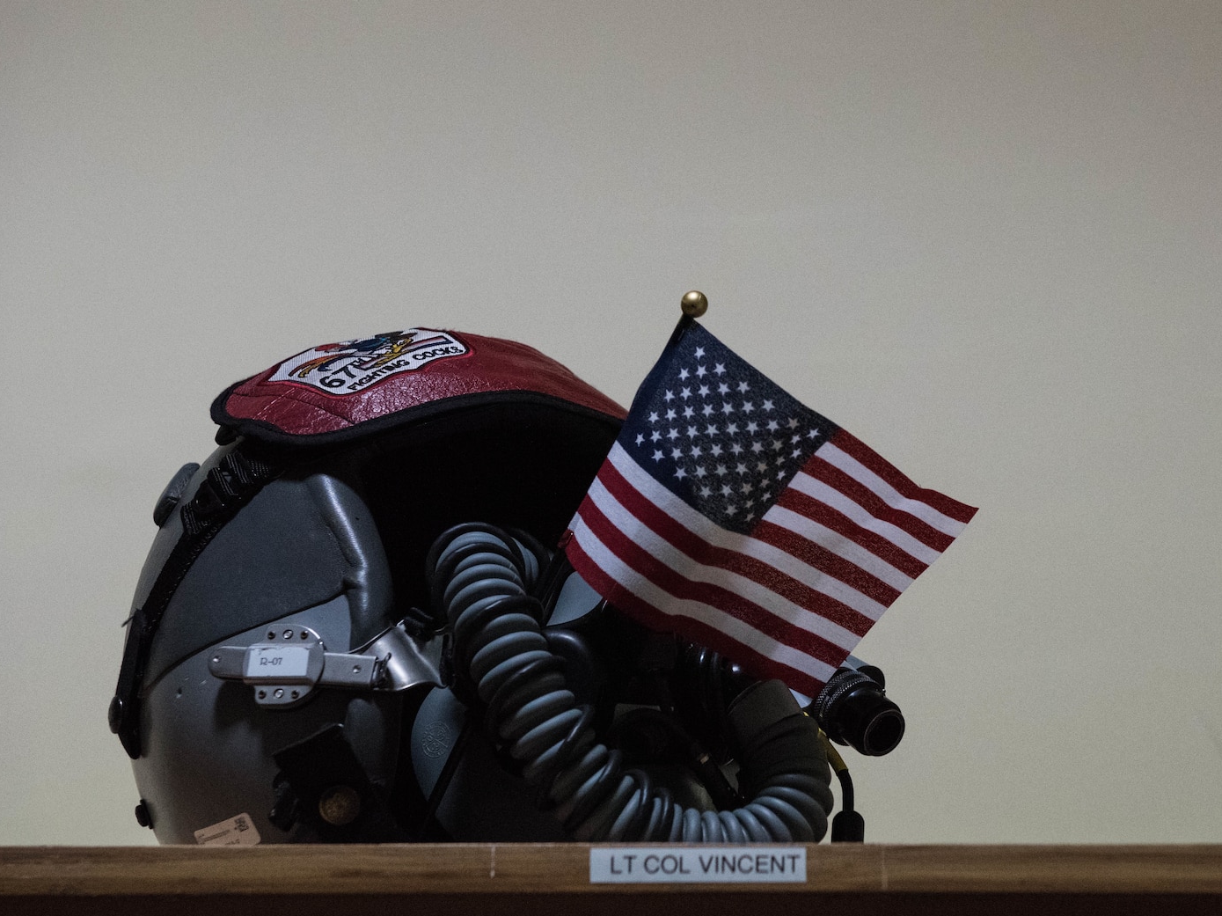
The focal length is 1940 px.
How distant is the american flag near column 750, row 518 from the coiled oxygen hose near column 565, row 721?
12.0 cm
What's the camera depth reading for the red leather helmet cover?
93.6 cm
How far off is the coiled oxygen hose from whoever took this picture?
82.5 cm
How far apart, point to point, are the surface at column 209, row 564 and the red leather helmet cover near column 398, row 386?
12.2 cm
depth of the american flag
85.6 cm
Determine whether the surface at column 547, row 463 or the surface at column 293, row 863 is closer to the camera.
the surface at column 293, row 863
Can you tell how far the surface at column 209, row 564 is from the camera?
91.4 cm
